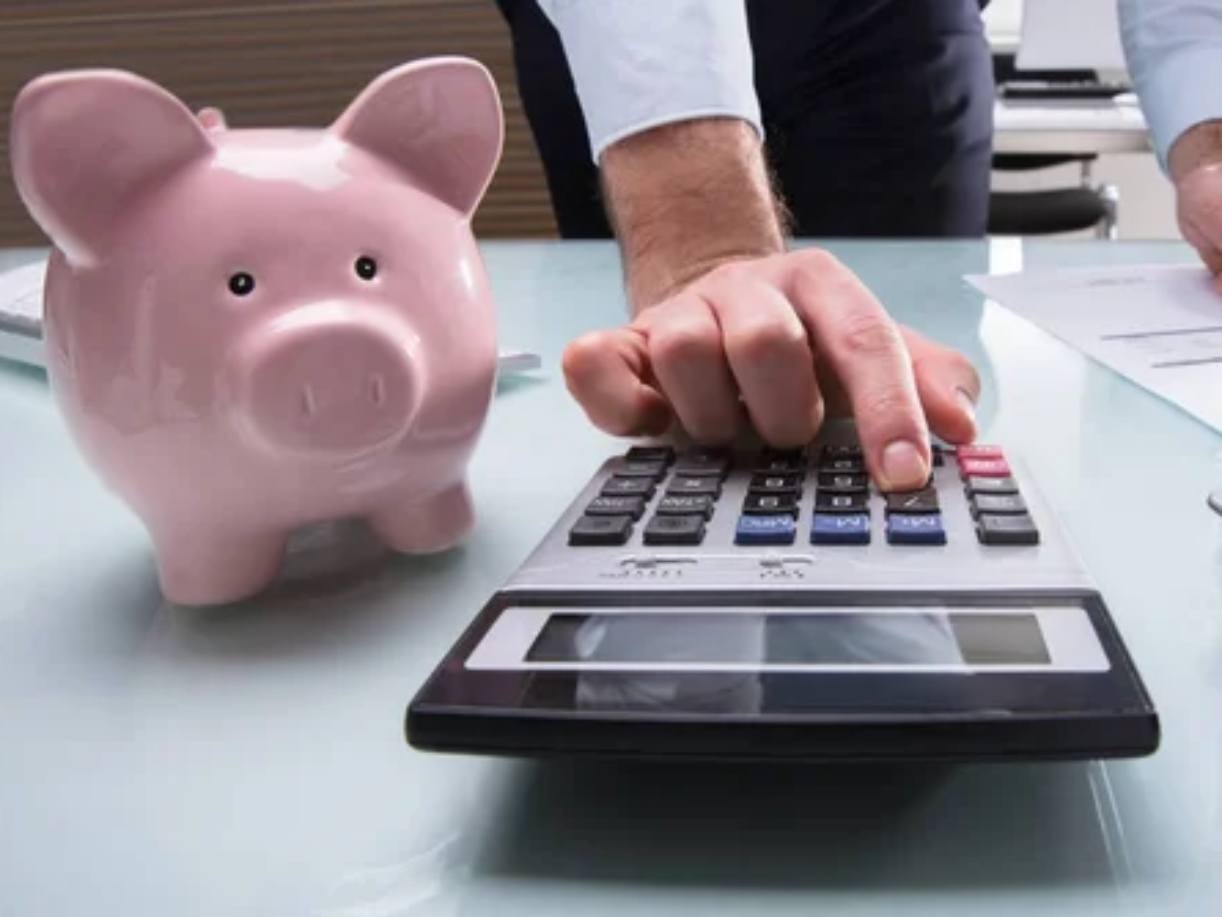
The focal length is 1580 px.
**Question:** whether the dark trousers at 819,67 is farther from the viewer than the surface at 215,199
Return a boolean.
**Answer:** True

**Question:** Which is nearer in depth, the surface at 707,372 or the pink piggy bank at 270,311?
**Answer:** The pink piggy bank at 270,311

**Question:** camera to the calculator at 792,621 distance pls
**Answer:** 41.1 centimeters

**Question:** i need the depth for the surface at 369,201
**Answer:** 44.9 centimeters

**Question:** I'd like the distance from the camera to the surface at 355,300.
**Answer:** 43.6 centimeters

